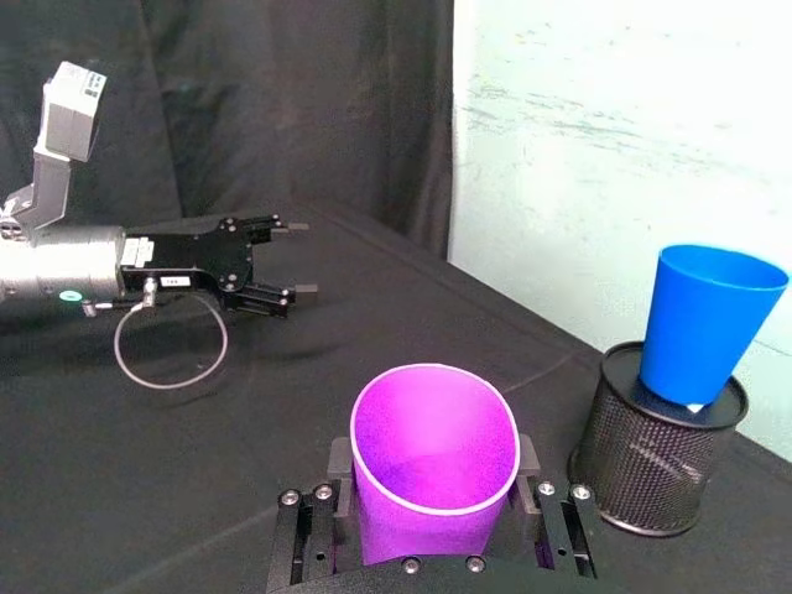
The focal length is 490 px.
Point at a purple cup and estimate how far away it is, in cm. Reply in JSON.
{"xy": [433, 430], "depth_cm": 17.4}
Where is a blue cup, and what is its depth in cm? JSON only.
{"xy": [713, 297], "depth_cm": 24.6}
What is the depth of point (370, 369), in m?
0.464
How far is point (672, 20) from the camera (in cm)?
60.6
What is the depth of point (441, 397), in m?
0.168
